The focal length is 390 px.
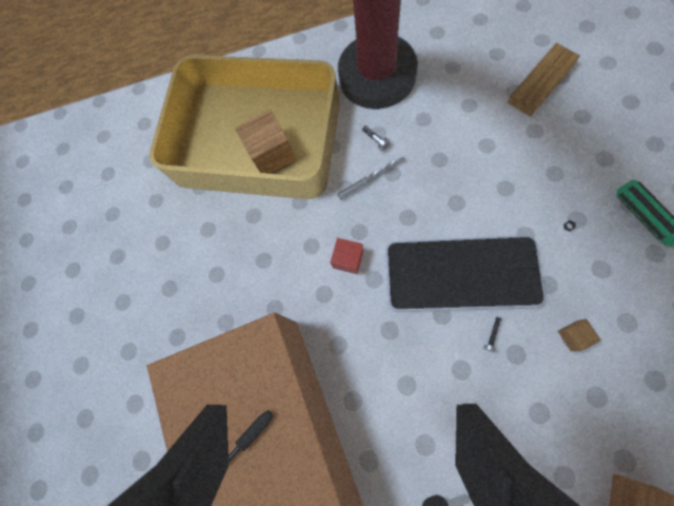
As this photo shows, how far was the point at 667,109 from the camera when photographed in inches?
15.95

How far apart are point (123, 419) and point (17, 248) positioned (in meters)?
0.237

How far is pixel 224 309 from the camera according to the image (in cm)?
40.0

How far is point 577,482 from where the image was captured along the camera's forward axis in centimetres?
32.9

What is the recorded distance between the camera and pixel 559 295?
36.9 cm

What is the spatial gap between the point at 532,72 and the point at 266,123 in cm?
28.7

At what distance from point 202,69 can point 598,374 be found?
51.0cm

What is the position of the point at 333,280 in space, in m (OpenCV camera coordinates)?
(-0.004, 0.028, 0.396)

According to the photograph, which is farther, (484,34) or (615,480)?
(484,34)

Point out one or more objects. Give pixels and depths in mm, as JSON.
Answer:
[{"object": "phone", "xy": [464, 274], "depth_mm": 375}, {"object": "block", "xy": [347, 255], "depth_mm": 374}, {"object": "bolt", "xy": [493, 335], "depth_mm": 358}, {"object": "box", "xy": [250, 389], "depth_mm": 290}, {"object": "cube", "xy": [578, 335], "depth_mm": 338}, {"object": "plug", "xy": [252, 433], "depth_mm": 273}]

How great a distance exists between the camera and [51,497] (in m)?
0.370

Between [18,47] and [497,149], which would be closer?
[497,149]

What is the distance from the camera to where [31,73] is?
1504 mm

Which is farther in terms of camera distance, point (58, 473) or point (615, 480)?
point (58, 473)

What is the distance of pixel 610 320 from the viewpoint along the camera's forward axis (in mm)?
358

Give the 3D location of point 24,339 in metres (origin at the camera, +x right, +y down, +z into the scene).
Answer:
(-0.332, 0.092, 0.414)

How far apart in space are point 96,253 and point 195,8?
145.1 centimetres

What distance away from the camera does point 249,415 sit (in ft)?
0.935
